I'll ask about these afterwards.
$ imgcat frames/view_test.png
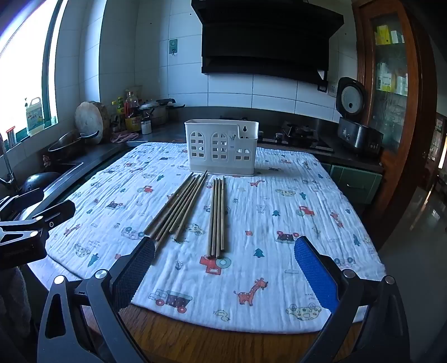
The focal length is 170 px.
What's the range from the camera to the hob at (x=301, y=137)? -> approximately 91.6 centimetres
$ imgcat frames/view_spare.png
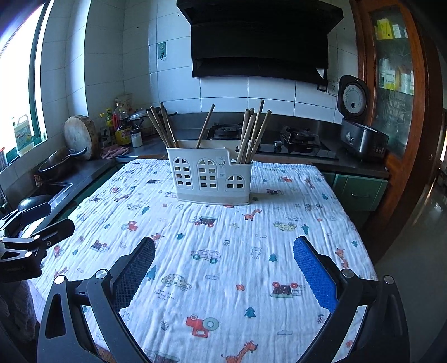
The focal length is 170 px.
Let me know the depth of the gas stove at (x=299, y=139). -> approximately 86.6 centimetres
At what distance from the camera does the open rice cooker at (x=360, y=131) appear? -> approximately 66.3 centimetres
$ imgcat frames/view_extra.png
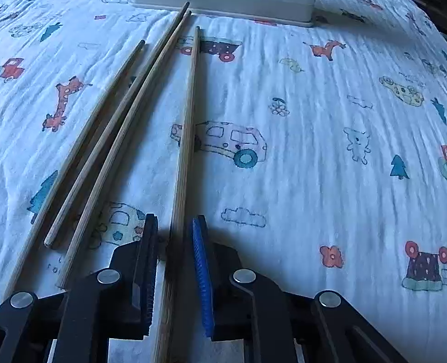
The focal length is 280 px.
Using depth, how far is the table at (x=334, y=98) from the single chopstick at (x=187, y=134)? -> approximately 11.0 centimetres
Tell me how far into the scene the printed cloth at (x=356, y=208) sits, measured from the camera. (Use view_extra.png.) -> approximately 14.4 centimetres
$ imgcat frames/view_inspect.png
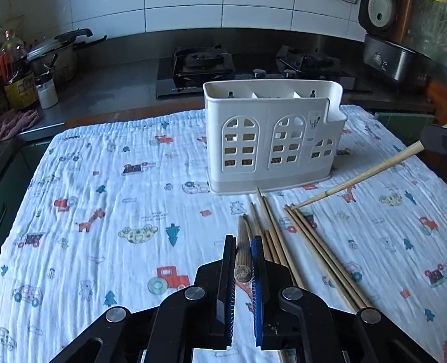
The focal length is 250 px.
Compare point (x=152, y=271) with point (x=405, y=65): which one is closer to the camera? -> point (x=152, y=271)
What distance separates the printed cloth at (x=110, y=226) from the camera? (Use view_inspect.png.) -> approximately 31.0 centimetres
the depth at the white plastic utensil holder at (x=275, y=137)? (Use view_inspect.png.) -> approximately 30.6 centimetres
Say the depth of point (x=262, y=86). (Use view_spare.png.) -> approximately 98.3 centimetres
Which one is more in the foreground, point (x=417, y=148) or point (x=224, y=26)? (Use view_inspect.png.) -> point (x=417, y=148)
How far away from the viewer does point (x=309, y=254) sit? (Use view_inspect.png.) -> approximately 27.8 centimetres
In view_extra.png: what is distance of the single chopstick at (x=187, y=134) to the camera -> approximately 15.2 centimetres
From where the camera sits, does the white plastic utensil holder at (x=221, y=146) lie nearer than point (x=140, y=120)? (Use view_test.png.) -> yes
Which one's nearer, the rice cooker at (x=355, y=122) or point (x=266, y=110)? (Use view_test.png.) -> the rice cooker at (x=355, y=122)
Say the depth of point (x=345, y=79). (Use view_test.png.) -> approximately 74.6 centimetres
